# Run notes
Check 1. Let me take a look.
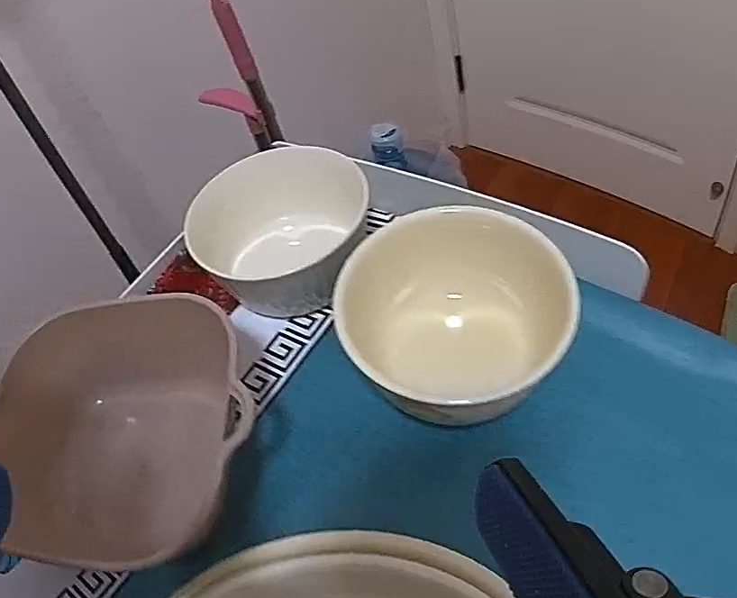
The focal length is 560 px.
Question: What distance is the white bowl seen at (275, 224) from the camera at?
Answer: about 31.6 cm

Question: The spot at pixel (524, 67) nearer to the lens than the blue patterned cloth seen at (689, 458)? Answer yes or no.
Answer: no

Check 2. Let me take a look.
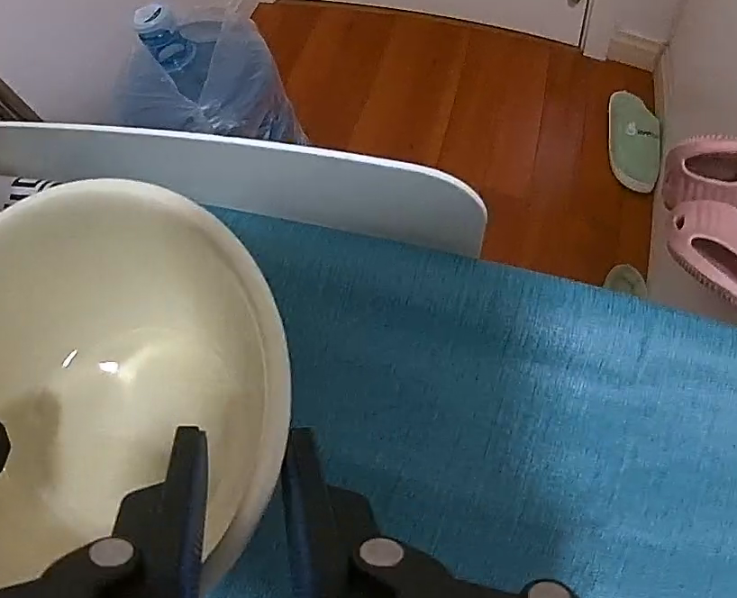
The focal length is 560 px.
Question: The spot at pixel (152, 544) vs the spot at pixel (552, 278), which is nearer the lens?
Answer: the spot at pixel (152, 544)

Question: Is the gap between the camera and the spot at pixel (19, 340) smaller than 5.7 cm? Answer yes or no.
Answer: no

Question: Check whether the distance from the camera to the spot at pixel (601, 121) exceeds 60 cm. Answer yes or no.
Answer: yes

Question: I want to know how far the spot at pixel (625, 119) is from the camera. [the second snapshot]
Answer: about 87.2 cm

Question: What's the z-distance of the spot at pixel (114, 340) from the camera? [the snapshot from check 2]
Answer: about 14.2 cm

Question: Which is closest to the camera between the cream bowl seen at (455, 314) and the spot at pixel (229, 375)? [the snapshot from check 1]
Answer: the spot at pixel (229, 375)

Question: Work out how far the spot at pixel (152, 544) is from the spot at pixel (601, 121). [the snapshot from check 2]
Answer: about 100.2 cm

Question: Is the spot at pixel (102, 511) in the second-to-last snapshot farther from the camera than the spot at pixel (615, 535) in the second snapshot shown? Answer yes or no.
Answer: yes

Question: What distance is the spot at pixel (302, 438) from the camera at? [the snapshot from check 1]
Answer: about 25.0 cm

